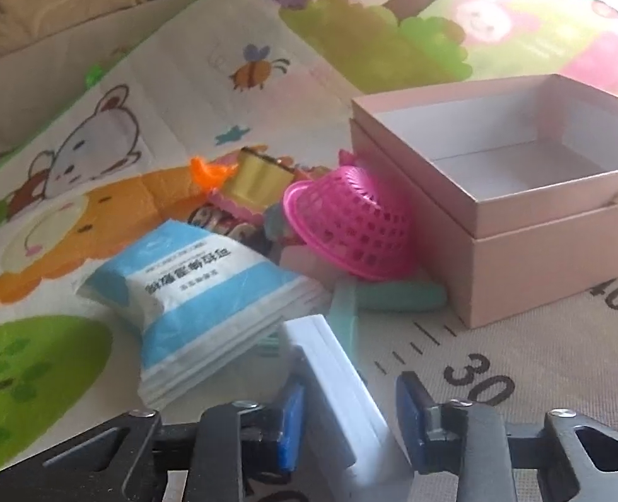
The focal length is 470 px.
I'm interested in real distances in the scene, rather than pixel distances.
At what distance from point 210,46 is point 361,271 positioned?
0.517m

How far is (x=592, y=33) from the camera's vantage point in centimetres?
45.0

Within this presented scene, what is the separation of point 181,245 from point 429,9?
46.6cm

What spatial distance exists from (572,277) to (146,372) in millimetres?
214

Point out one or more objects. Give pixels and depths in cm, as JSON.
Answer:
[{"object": "white power strip", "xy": [342, 401], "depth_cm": 12.6}, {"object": "blue packet", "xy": [197, 294], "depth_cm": 21.4}]

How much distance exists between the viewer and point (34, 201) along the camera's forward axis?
601 mm

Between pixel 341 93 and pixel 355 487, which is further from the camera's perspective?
pixel 341 93

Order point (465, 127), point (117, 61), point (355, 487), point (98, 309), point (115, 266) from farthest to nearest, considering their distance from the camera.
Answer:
point (117, 61) > point (465, 127) > point (98, 309) > point (115, 266) > point (355, 487)

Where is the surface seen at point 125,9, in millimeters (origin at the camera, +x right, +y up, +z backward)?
(-493, 631, -1058)

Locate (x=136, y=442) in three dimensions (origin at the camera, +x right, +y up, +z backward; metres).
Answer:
(-0.034, -0.037, -0.083)

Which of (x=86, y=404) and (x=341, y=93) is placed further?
(x=341, y=93)

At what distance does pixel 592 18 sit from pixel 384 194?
17.87 inches

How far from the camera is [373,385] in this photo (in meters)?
0.200

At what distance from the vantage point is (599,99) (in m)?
0.311

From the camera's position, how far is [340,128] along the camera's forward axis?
49.4 cm

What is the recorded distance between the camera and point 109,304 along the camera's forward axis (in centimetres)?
24.1

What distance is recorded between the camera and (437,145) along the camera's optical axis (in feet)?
1.244

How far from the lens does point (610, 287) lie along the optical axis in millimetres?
222
